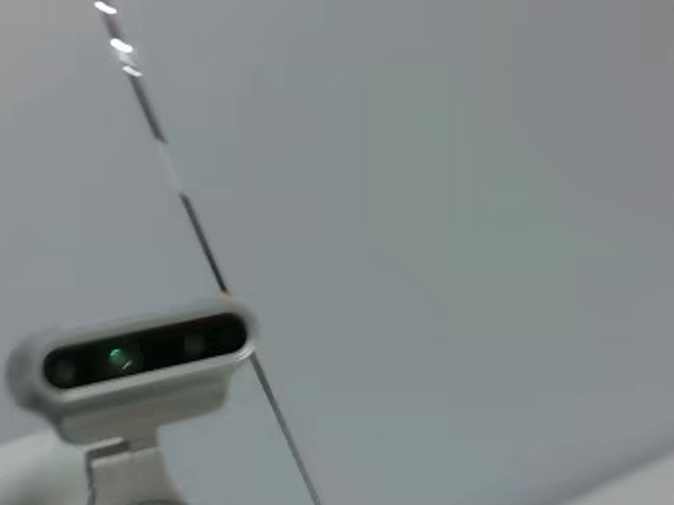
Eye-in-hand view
[request] Find the depth of the spot at pixel (x=645, y=226). Tell me briefly.
[reply] In this image, the depth of the spot at pixel (x=645, y=226) is roughly 89.4 centimeters.
[request] Distance of the spot at pixel (x=187, y=183) from the lens? Tell me briefly.
[reply] The spot at pixel (x=187, y=183) lies at roughly 83.5 centimeters from the camera.
[request] Say the depth of the spot at pixel (x=461, y=364). Tell me briefly.
[reply] The camera sees the spot at pixel (x=461, y=364) at a depth of 87.8 centimeters.
[request] Along the viewing direction, how far away is the spot at pixel (x=127, y=302)? Tell me briefly.
[reply] From where the picture was taken, the spot at pixel (x=127, y=302) is about 82.4 centimeters away.
[request] Give me the range from the camera to the spot at pixel (x=276, y=393). Tell me briefly.
[reply] The distance between the lens and the spot at pixel (x=276, y=393) is 86.2 centimeters.
[request] What depth does the camera see the spot at pixel (x=208, y=51) at? Tell me briefly.
[reply] From the lens, the spot at pixel (x=208, y=51) is about 83.6 centimeters away.
